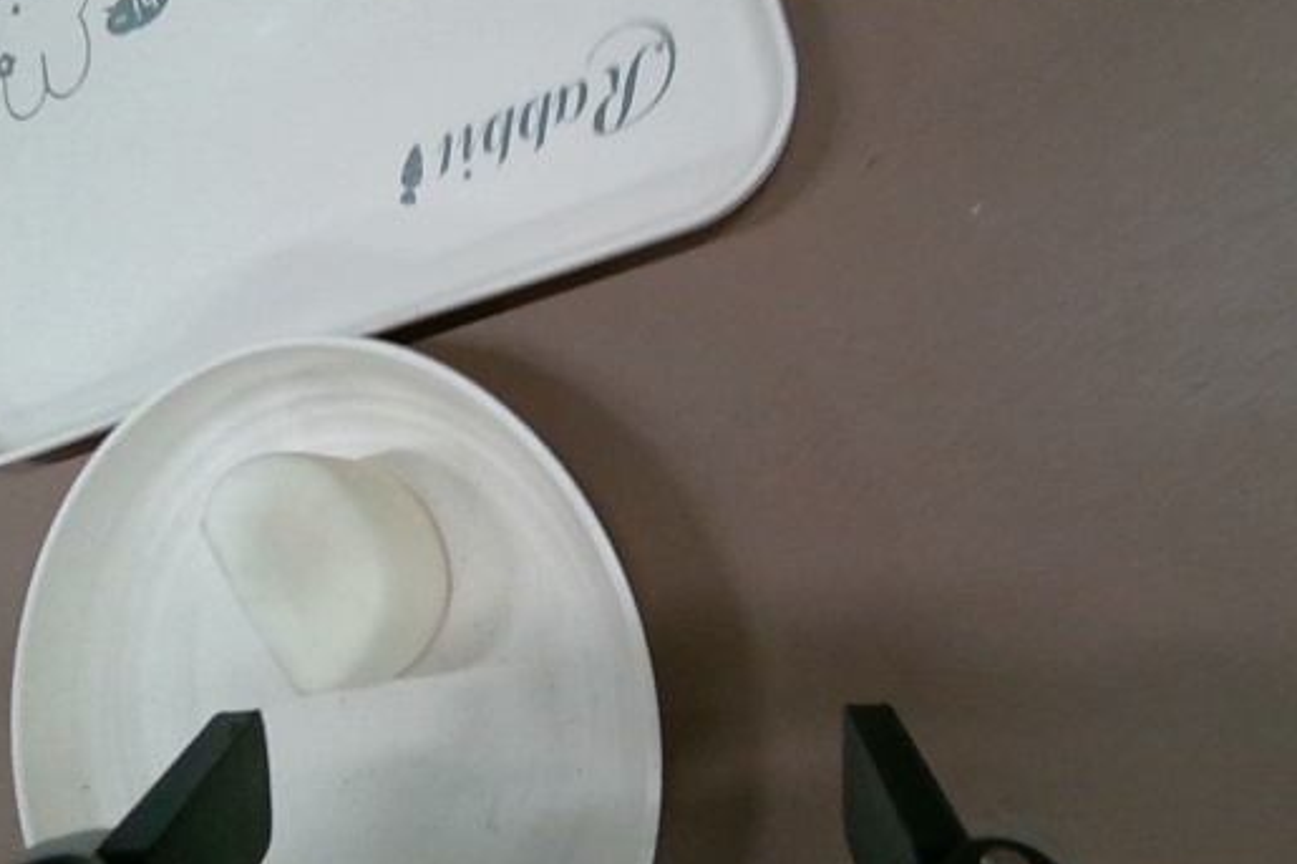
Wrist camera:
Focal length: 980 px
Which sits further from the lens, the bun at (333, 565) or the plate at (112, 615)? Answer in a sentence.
Given the plate at (112, 615) and the bun at (333, 565), the farther one from the lens is the plate.
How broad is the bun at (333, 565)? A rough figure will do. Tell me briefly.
The bun at (333, 565) is approximately 5 cm in width.
